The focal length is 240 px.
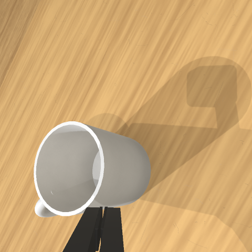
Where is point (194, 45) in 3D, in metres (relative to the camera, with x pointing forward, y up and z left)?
(0.255, 0.086, -0.074)

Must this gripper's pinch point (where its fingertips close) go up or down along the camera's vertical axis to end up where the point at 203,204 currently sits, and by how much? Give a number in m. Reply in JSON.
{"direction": "down", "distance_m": 0.027}

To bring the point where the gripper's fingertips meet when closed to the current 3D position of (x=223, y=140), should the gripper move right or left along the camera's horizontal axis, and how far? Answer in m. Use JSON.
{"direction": "right", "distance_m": 0.103}

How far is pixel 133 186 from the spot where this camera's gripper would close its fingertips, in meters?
0.103

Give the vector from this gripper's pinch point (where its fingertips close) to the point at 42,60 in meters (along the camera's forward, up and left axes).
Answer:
(0.258, 0.151, 0.124)

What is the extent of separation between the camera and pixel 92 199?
17.7 cm

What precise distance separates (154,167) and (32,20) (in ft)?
1.118

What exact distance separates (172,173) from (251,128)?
84 mm

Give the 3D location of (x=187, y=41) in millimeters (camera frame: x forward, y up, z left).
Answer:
(260, 92, -68)

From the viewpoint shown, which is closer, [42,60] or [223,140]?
[223,140]

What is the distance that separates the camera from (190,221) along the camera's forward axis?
0.224 meters

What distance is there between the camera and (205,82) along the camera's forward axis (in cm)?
24.2

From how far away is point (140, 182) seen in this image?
23.2 cm

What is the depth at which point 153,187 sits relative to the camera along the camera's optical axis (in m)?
0.247

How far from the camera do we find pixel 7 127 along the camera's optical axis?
391mm

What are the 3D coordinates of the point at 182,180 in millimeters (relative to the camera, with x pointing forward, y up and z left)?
(234, -54, -56)

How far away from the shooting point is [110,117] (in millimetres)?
291

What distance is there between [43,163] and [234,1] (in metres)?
0.249

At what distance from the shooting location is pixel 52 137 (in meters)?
0.216

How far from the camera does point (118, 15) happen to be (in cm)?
31.6

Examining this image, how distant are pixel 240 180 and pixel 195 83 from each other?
0.338ft

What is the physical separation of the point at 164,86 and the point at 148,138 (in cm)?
6.1

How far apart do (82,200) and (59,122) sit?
13.6 centimetres
